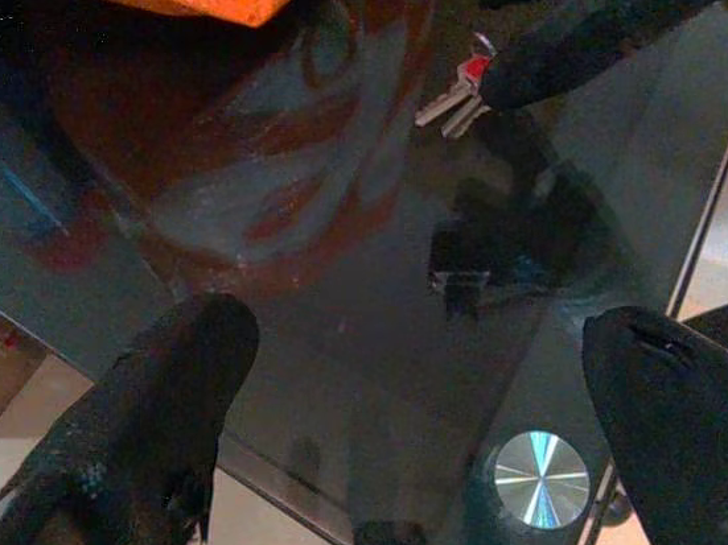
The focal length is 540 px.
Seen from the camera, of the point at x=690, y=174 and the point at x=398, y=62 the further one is the point at x=398, y=62.
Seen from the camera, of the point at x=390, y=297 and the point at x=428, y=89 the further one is the point at x=428, y=89.
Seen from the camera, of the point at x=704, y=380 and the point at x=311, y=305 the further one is the point at x=311, y=305.
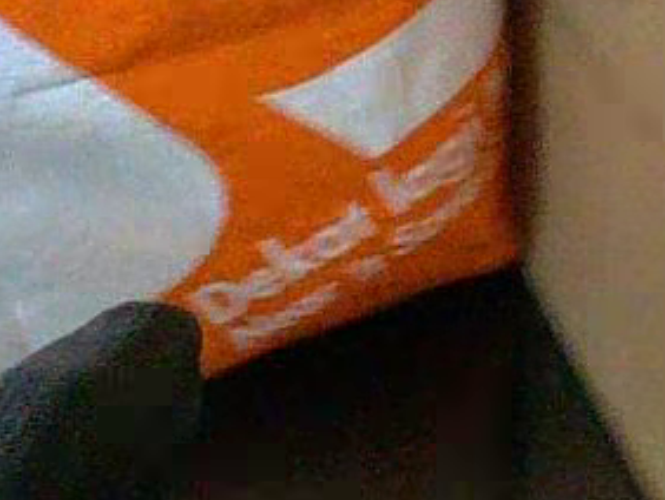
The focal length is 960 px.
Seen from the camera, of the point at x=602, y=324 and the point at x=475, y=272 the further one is the point at x=475, y=272.
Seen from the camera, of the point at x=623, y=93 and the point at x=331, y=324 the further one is the point at x=331, y=324.
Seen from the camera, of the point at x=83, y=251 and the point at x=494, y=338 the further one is the point at x=494, y=338.
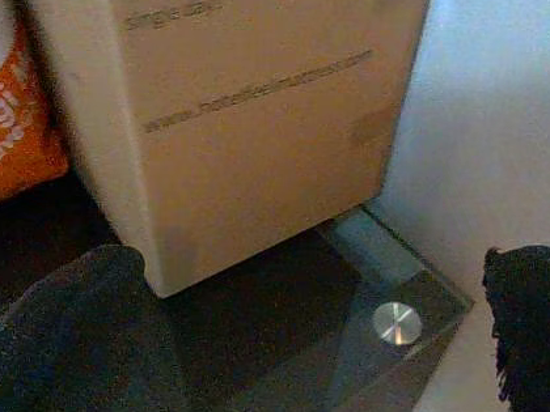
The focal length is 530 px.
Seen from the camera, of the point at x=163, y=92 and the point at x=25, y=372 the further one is the point at x=163, y=92.
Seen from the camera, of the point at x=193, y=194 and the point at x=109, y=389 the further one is the point at x=193, y=194.
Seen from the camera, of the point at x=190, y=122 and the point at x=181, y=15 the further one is the point at x=190, y=122.
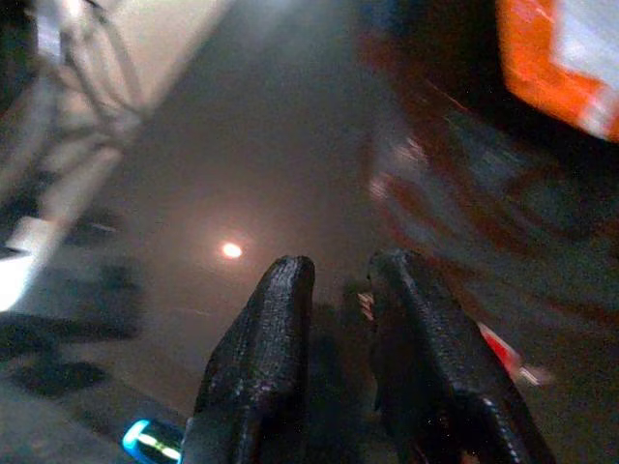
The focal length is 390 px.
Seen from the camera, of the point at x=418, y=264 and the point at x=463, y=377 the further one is the point at x=418, y=264.
